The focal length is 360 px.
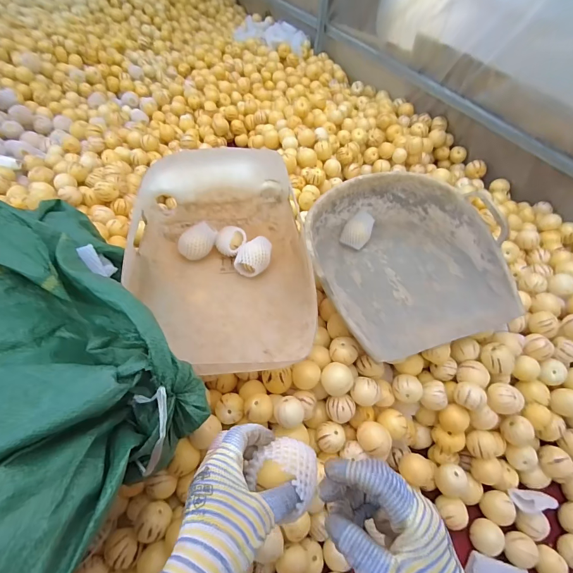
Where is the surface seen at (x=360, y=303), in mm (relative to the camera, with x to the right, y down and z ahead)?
(165, 38, 804)

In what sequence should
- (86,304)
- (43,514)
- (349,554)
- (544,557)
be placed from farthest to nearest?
(544,557), (86,304), (43,514), (349,554)

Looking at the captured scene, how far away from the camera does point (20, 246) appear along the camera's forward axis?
0.58 meters

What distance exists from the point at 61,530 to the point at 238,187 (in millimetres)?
631

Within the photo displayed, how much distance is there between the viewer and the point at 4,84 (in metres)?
1.36

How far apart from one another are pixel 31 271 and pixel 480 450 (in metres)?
0.89

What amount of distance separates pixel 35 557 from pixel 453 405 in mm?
702

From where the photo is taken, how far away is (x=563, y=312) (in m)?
0.89

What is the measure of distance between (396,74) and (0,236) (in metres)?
1.59

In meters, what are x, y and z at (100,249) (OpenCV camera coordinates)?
(-0.350, -0.070, 0.678)

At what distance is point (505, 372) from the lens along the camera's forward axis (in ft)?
2.48

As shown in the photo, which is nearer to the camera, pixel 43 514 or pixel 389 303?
pixel 43 514

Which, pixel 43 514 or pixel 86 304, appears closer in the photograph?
pixel 43 514

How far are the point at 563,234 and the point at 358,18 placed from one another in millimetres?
1207

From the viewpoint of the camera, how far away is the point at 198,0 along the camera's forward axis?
7.466ft

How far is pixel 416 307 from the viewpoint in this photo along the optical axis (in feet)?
2.58

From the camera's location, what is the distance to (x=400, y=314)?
2.562ft

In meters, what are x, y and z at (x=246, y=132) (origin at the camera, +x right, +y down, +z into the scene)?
(-0.171, -0.655, 1.526)

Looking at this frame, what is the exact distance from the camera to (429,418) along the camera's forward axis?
0.78 metres

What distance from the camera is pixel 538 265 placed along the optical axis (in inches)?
39.79

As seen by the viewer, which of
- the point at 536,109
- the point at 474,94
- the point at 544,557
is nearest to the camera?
the point at 544,557

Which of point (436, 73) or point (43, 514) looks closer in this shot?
point (43, 514)

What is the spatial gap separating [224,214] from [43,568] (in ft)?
2.13
